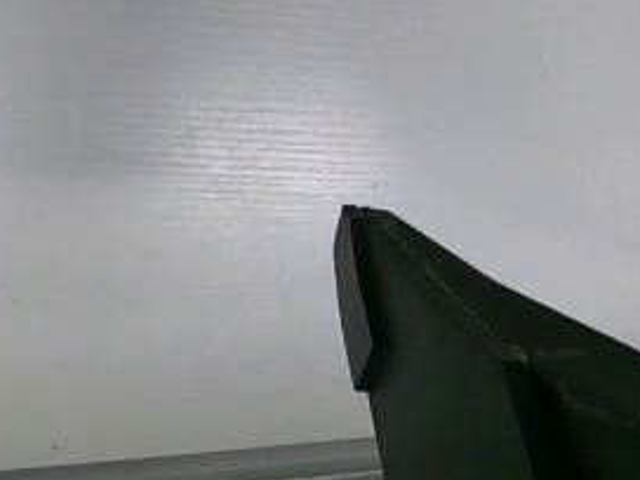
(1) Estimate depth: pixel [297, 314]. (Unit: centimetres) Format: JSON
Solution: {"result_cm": 37.0}
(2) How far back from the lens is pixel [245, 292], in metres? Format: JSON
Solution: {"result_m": 0.355}
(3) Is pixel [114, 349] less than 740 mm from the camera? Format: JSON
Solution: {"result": true}
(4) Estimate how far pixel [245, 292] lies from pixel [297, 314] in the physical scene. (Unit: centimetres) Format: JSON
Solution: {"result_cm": 2.6}
